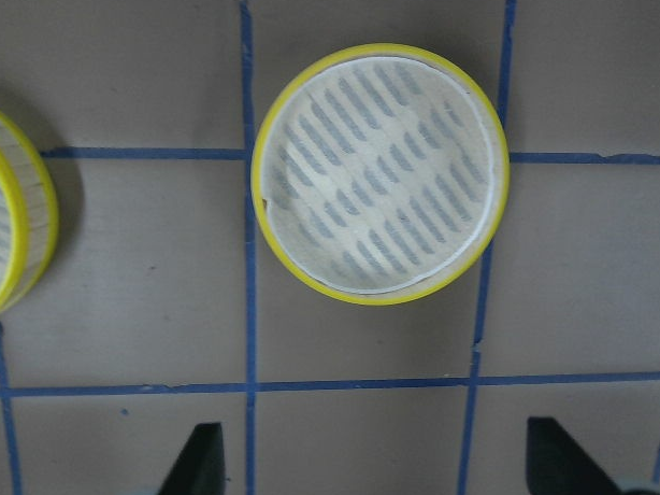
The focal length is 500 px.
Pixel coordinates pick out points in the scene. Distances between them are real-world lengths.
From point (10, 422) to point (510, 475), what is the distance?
1.788 ft

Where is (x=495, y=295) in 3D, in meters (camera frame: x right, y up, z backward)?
(0.171, -0.050, -0.518)

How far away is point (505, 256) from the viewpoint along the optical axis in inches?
20.06

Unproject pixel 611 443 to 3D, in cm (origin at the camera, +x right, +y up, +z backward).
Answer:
(32.5, -22.7, -57.1)

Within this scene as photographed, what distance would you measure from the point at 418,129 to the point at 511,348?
25.6 cm

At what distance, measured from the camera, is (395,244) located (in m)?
0.47

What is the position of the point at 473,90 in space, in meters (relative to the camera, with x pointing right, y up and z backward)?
(0.118, 0.128, -0.410)

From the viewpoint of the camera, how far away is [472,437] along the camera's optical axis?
55.5cm

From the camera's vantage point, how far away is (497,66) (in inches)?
18.32

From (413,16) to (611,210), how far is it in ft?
0.91

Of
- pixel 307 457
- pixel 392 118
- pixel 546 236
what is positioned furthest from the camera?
pixel 307 457

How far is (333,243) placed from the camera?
469mm

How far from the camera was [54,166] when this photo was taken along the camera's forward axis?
45.7 centimetres

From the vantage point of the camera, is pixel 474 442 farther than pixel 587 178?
Yes

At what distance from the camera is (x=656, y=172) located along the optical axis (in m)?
0.50

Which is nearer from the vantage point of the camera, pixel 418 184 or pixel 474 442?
pixel 418 184

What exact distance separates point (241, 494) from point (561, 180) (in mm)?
475

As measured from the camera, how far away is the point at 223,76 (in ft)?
1.48

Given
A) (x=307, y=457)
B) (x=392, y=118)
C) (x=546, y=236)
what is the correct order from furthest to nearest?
(x=307, y=457)
(x=546, y=236)
(x=392, y=118)

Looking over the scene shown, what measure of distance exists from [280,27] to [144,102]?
5.45 inches

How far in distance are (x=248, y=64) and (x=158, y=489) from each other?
0.45 m

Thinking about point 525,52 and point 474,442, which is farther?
point 474,442

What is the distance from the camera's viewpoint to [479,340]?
1.734 feet
